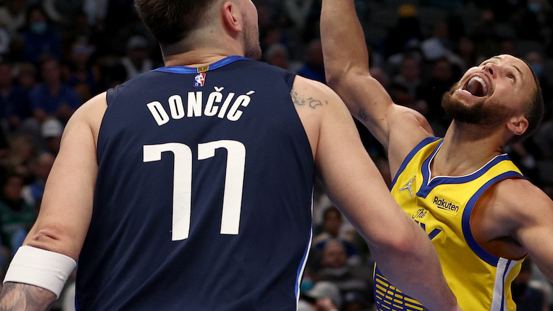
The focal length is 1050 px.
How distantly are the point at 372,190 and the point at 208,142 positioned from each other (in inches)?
18.5

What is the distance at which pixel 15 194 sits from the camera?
37.4 feet

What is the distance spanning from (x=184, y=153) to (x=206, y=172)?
0.29ft

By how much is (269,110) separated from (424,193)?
148 cm

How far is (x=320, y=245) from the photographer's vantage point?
1154cm

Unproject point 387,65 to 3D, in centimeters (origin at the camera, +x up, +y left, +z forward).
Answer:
(144, -177, 1664)

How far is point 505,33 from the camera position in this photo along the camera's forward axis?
19.0 m

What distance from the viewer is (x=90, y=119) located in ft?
9.91

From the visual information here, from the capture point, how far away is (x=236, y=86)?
2999mm

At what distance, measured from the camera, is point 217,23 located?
311 cm

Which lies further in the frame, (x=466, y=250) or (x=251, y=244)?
(x=466, y=250)

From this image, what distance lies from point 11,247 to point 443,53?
816 centimetres

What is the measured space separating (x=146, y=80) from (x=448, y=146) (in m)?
1.75

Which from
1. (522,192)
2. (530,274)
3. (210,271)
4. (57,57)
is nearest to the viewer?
(210,271)

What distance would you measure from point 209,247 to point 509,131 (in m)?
1.98

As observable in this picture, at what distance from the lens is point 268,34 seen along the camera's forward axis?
1613 cm

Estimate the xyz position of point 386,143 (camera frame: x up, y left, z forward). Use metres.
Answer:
(0.05, -0.51, 4.83)

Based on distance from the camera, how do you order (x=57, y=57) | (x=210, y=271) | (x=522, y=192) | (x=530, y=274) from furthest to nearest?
(x=57, y=57) > (x=530, y=274) > (x=522, y=192) > (x=210, y=271)

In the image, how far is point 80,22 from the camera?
16165 mm

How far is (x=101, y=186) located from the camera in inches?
115

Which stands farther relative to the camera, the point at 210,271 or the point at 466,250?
the point at 466,250

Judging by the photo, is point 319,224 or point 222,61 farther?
point 319,224

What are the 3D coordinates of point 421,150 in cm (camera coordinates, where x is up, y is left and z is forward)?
(2, -63, 452)
